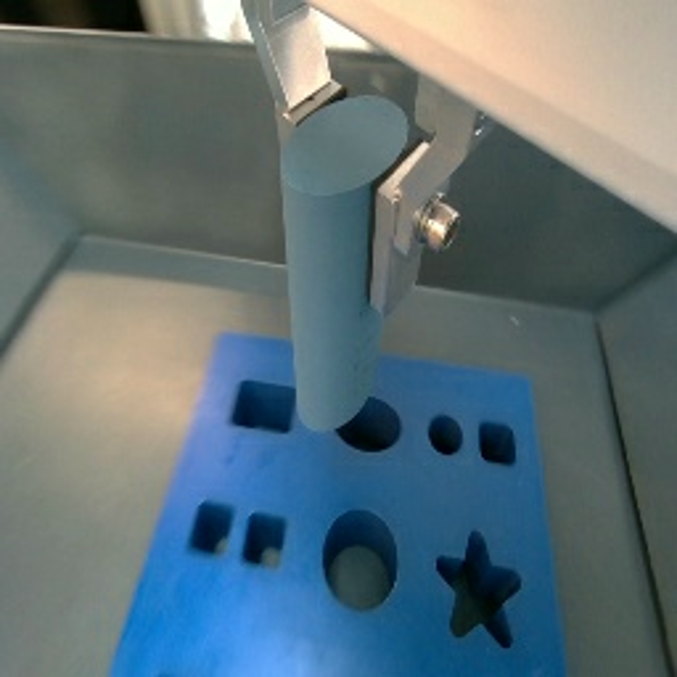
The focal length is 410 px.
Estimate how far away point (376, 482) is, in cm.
25.5
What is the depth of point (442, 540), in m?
0.237
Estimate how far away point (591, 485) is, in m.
0.302
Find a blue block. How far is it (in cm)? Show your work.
Location: (411, 538)
Edges: (165, 506), (543, 506)
Apparent span = 543 - 165 = 378 px
Physical span ≈ 22.8 cm
Distance from the camera = focal length × physical span / apparent span = 410 × 22.8 / 378 = 24.7 cm
